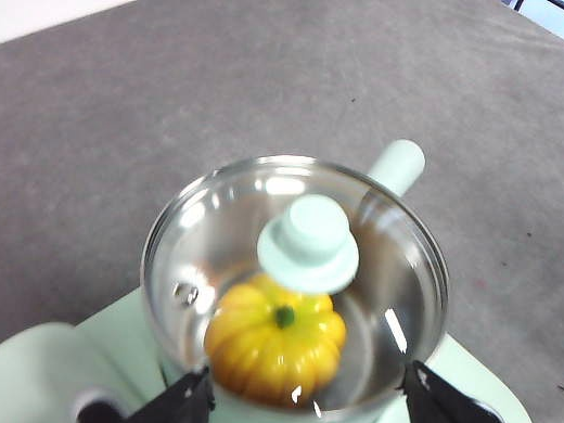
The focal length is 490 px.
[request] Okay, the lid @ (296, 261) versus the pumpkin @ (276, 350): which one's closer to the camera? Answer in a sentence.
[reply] Of the lid @ (296, 261) and the pumpkin @ (276, 350), nearest the camera position is the lid.
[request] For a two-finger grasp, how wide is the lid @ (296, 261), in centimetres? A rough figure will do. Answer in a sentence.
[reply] The lid @ (296, 261) is approximately 4 cm in width.
